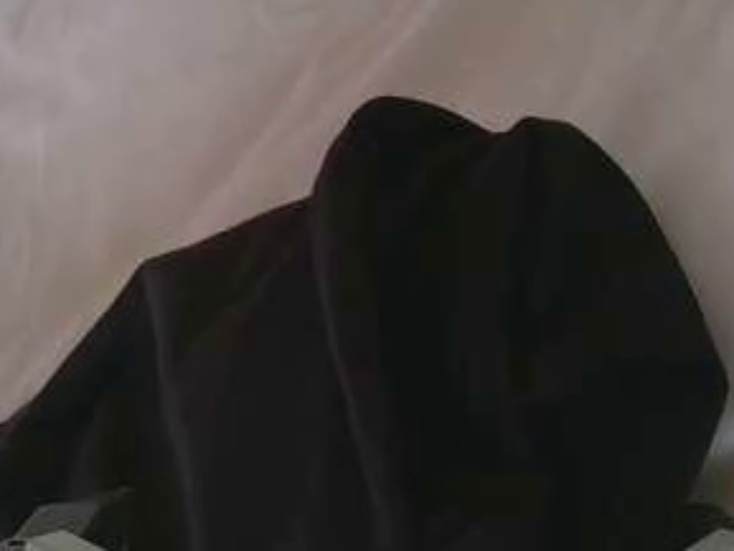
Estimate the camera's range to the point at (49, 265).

Close to 0.409 meters.

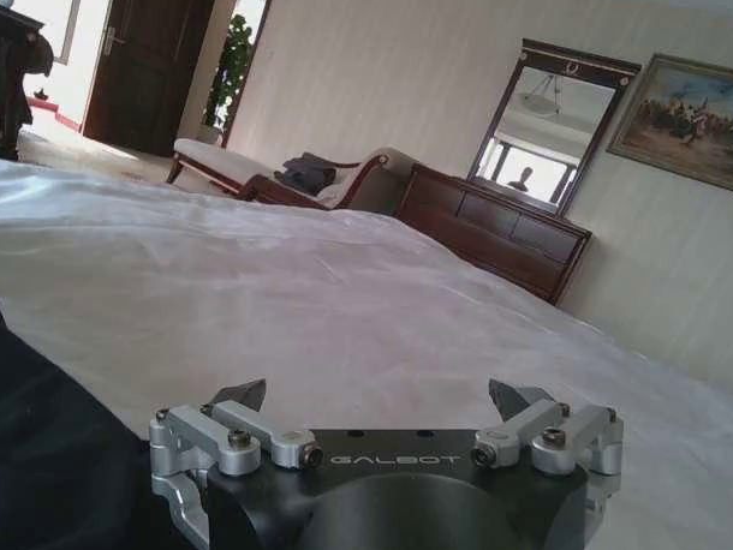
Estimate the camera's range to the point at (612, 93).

Close to 2.935 meters.

